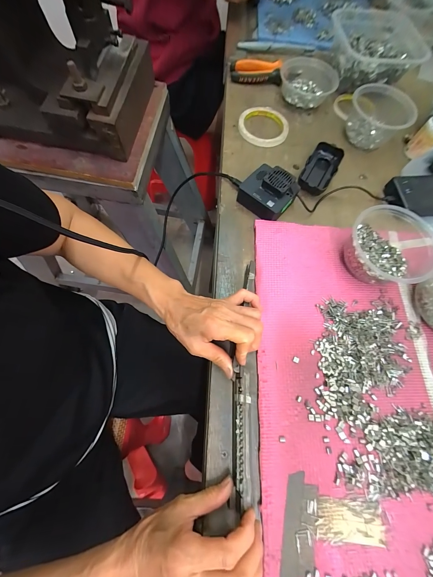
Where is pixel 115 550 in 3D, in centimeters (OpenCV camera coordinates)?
(-9.9, 25.9, 23.3)

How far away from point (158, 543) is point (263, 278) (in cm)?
30.8

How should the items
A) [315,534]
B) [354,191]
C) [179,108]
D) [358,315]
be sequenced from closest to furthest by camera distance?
[315,534]
[358,315]
[354,191]
[179,108]

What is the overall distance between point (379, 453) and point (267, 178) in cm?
39.5

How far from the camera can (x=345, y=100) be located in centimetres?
50.8

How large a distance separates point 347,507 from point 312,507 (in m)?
0.040

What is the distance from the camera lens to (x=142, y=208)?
1.713 feet

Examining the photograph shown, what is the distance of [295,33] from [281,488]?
887 mm

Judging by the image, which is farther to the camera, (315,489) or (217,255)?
(217,255)

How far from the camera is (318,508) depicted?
26.1 cm

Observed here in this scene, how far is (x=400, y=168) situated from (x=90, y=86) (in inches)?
22.90

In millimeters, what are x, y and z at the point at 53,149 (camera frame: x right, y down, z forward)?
(-309, -264, 449)

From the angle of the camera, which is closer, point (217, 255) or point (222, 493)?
point (222, 493)

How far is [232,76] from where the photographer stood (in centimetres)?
49.2

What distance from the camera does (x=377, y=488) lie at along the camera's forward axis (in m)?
0.268

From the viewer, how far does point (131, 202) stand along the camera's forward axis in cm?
50.3

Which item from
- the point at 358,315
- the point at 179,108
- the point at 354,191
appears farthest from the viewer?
the point at 179,108

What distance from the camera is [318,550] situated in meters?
0.247

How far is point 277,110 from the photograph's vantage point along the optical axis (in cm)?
48.6

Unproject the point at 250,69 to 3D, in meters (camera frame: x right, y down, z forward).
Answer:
(0.069, -0.447, 0.483)

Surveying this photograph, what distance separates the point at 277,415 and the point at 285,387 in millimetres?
35

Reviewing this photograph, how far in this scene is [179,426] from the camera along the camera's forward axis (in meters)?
0.891

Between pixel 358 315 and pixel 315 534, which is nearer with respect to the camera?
pixel 315 534
